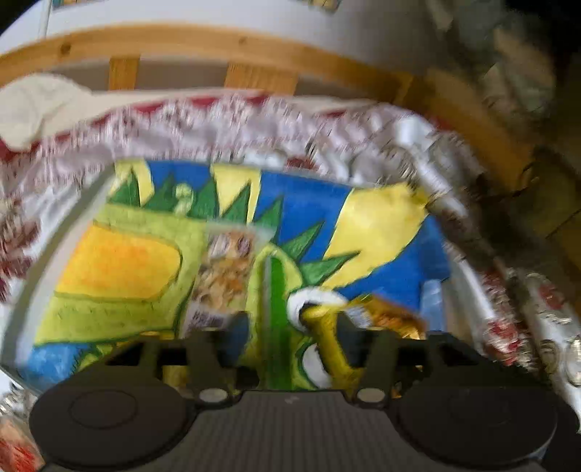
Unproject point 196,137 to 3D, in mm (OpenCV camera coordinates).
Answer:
(-119, -141, 294)

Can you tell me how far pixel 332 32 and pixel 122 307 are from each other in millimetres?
538

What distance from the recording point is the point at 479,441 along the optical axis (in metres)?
0.04

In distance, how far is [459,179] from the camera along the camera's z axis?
0.916 ft

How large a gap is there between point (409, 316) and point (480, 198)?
0.21 metres

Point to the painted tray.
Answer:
[119, 268]

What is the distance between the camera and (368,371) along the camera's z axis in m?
0.07

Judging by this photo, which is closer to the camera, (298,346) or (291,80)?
(298,346)

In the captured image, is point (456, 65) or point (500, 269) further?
point (456, 65)

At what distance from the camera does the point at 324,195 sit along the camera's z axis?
0.28 m

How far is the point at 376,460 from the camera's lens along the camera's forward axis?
0.124 ft

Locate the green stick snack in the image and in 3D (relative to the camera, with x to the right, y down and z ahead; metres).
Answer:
(277, 311), at (-0.012, 0.046, 0.202)

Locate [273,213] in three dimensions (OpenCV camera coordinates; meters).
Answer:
(-0.020, -0.038, 0.269)

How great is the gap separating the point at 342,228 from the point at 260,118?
0.18 metres

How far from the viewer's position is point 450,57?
0.35m

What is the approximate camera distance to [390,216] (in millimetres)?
277

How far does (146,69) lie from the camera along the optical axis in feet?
0.95

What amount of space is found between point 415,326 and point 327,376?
79 millimetres

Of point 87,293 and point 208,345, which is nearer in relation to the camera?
point 208,345
